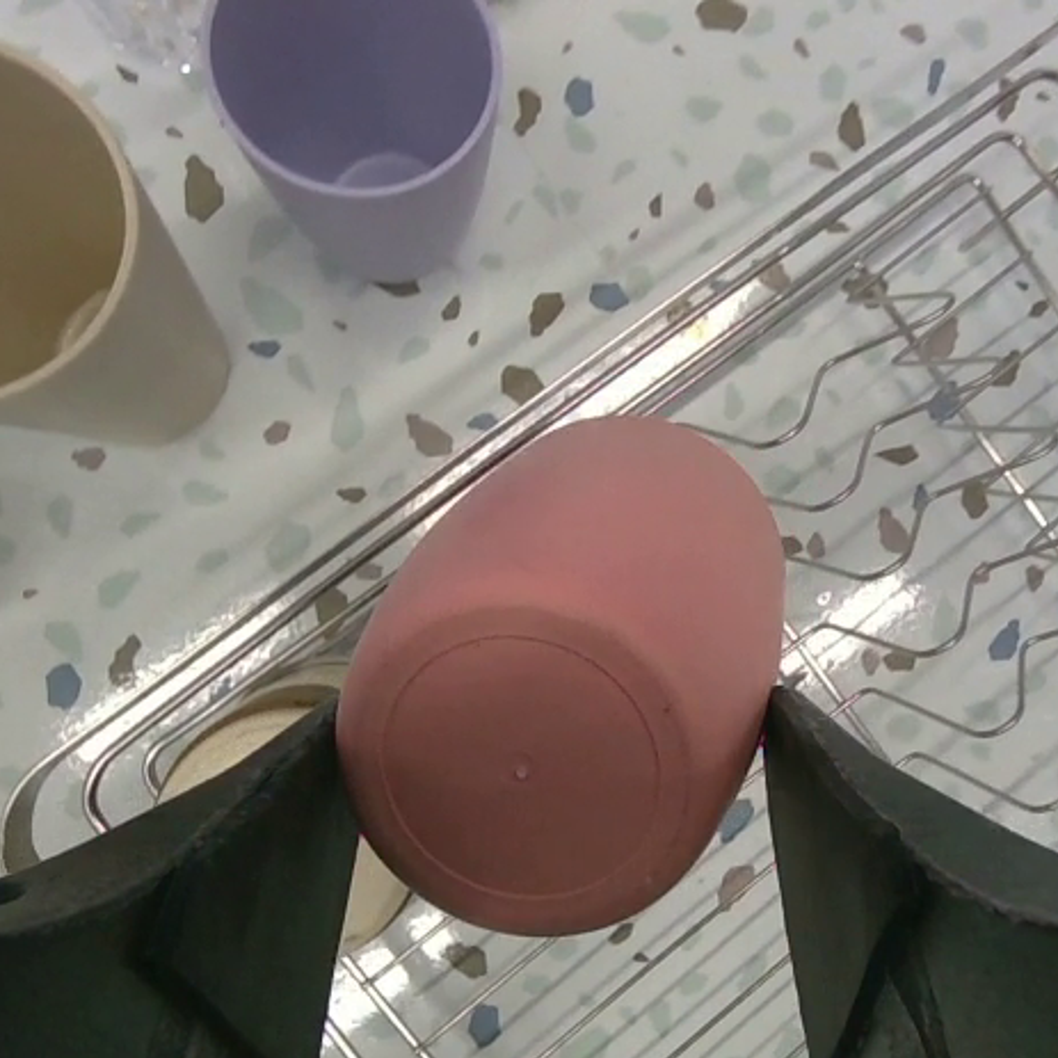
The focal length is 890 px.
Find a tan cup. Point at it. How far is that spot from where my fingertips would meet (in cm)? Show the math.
Where the fingertips would meet: pixel (573, 703), depth ≈ 14.8 cm
Tan cup: pixel (42, 302), depth ≈ 29.7 cm
Forward = object depth − fingertip depth = 29.7 − 14.8 = 14.9 cm
Right of the fingertips ≈ -18.8 cm
Down from the fingertips ≈ -11.0 cm
Total distance = √(forward² + right² + down²) = √(14.9² + (-18.8)² + (-11.0)²) = 26.4 cm
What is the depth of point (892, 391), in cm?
36.6
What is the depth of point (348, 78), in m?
0.28
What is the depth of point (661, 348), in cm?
35.2
